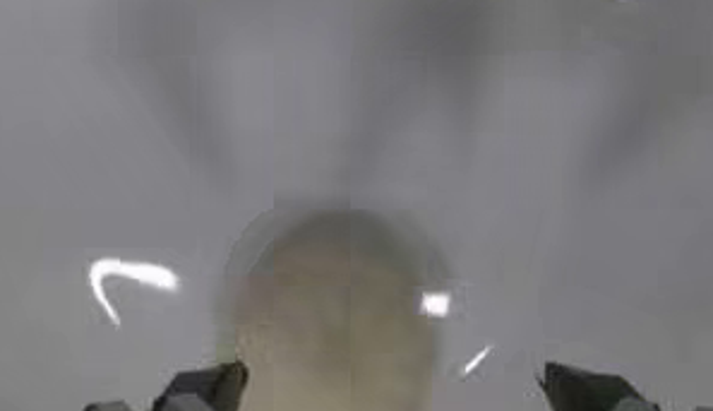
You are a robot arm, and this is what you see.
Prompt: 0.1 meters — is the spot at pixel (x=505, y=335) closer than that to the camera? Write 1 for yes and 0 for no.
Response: 0

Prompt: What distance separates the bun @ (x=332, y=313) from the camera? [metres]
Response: 0.302 meters.

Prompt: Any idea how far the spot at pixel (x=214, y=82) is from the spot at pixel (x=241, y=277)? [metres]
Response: 0.074 meters.

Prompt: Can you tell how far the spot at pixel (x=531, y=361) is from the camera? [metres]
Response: 0.314 meters.

